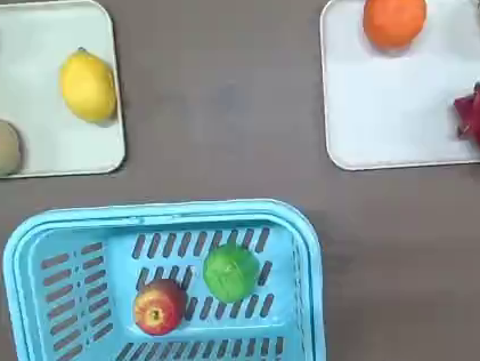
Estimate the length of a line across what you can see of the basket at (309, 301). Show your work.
Physical span ≈ 32.2 cm
Edges: (10, 322), (321, 307)
Apparent span = √((321 - 10)² + (322 - 307)²) = 311 px
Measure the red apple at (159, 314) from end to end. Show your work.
Physical span ≈ 7.2 cm
Edges: (159, 280), (159, 335)
Apparent span = 335 - 280 = 55 px
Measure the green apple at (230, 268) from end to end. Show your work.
Physical span ≈ 7.5 cm
Edges: (219, 245), (245, 298)
Apparent span = √((245 - 219)² + (298 - 245)²) = 59 px
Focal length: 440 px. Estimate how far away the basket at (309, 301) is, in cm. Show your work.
Distance from the camera = focal length · physical span / apparent span = 440 · 32.2 / 311 = 45.6 cm
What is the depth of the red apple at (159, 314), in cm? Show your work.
Distance from the camera = focal length · physical span / apparent span = 440 · 7.2 / 55 = 57.6 cm
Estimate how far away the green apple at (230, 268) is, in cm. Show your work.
Distance from the camera = focal length · physical span / apparent span = 440 · 7.5 / 59 = 55.9 cm
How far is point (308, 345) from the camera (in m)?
0.460
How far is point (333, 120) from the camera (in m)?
0.584
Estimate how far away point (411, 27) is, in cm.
50.3
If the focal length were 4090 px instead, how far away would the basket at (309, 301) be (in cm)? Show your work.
Distance from the camera = focal length · physical span / apparent span = 4090 · 32.2 / 311 = 423.5 cm
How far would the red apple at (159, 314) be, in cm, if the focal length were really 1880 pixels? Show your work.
Distance from the camera = focal length · physical span / apparent span = 1880 · 7.2 / 55 = 246.1 cm
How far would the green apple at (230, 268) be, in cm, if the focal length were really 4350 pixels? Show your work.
Distance from the camera = focal length · physical span / apparent span = 4350 · 7.5 / 59 = 553.0 cm
